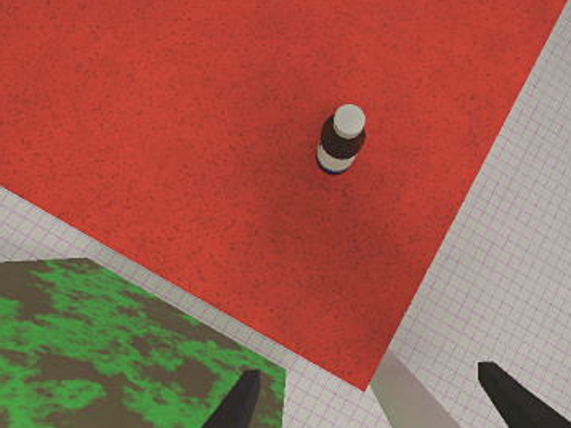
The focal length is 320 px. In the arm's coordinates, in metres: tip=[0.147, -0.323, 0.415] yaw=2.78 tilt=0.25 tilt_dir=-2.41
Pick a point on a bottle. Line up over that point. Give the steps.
Bottle: pixel (340, 140)
Going straight down, the gripper lands at: (315, 279)
Error right in the picture ≈ 0.025 m
Error up in the picture ≈ 0.151 m
Picture right, in the arm's axes = (cos(yaw), sin(yaw)) = (cos(2.78), sin(2.78)) = (-0.935, 0.354)
Picture up, in the arm's axes = (-sin(yaw), cos(yaw)) = (-0.354, -0.935)
Move = error right * picture right + error up * picture up = 0.025 * (-0.935, 0.354) + 0.151 * (-0.354, -0.935) = (-0.077, -0.132) m
Target = tip + move = (0.147, -0.323) + (-0.077, -0.132) = (0.070, -0.455) m
Distance to move = sqrt((-0.077)^2 + (-0.132)^2) = 0.153 m
Lined up before moving (within 0.02 m)? 0.153 >= 0.02, so no
